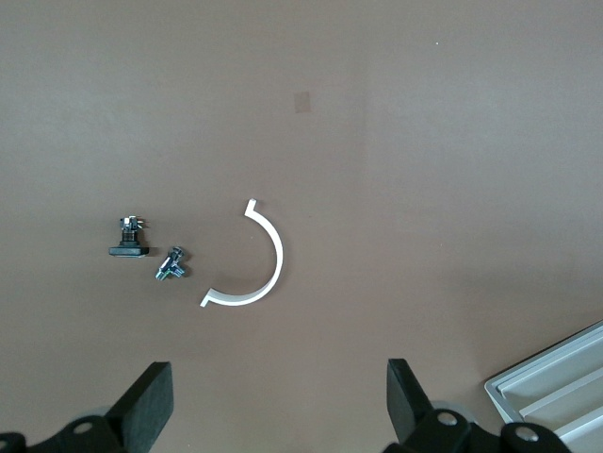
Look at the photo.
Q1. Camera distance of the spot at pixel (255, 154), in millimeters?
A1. 563

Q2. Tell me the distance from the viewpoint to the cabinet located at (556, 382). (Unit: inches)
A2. 22.9

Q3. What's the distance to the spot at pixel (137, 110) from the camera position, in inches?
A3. 21.7

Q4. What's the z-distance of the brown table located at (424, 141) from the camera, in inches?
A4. 21.9

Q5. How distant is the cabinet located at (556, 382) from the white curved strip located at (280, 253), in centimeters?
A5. 48.9

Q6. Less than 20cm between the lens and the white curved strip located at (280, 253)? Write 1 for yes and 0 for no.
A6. 0

